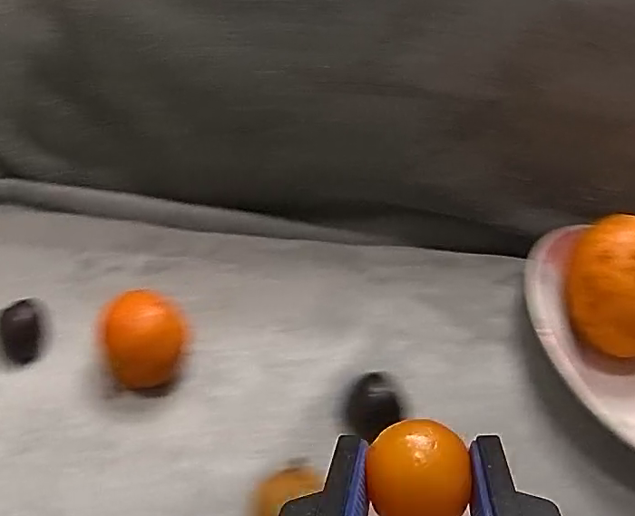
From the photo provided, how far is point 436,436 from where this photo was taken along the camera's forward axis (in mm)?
105

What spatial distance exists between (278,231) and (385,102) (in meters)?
0.091

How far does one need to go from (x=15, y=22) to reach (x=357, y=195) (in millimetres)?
197

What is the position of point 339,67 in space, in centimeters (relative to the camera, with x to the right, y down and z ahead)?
(0.8, -8.5, 23.8)

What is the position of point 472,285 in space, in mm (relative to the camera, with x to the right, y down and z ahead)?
(82, 14, 287)

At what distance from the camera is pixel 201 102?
9.85 inches

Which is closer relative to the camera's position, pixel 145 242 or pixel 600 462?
pixel 600 462

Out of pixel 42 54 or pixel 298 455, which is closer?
pixel 298 455

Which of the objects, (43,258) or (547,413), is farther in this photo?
(43,258)

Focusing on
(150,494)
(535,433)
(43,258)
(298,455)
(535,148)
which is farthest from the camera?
(535,148)

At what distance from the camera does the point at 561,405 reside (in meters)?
0.233

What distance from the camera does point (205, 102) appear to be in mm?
250

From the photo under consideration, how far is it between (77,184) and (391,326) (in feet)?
0.610

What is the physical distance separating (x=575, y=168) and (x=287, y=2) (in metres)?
0.178

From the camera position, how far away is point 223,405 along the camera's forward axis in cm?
20.9

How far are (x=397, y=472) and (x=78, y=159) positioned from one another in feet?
0.808

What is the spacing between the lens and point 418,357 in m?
0.243

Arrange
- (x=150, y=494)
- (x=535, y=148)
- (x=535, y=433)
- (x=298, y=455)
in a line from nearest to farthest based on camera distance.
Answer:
(x=150, y=494) < (x=298, y=455) < (x=535, y=433) < (x=535, y=148)

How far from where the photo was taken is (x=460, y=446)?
0.107m

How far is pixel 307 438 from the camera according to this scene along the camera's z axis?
204 millimetres

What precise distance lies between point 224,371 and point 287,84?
0.415ft

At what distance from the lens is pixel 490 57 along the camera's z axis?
0.772 feet

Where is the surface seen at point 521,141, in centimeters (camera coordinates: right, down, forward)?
(10.2, -6.1, 26.7)
